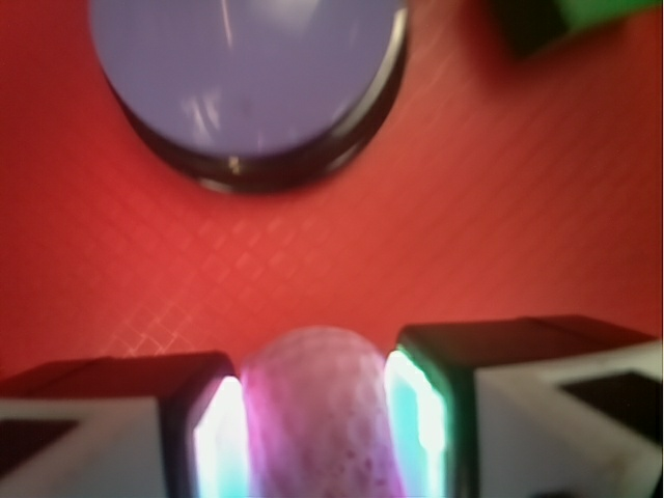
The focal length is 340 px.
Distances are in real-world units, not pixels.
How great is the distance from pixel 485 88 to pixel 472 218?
0.166 feet

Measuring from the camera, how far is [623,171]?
0.441 feet

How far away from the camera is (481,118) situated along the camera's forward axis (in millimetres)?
130

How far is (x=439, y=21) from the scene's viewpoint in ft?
0.404

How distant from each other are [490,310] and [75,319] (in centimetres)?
17.8

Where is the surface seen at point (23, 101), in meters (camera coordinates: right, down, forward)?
(-0.118, -0.062, 0.126)

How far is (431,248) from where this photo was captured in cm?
13.9

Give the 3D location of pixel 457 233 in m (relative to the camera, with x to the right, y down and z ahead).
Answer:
(0.058, -0.008, 0.139)

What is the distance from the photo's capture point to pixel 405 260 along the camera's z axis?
0.140m

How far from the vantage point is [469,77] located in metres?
0.127

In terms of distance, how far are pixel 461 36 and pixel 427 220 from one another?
0.071 meters

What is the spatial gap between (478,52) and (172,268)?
0.148 meters

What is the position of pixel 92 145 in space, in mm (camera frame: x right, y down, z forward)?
(-88, -43, 130)

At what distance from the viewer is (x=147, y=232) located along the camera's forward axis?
13.6cm

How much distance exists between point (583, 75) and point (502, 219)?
68mm

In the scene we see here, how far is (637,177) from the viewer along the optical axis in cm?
13.5

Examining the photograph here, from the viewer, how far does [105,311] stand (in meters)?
0.141

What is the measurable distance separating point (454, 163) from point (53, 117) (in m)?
0.161
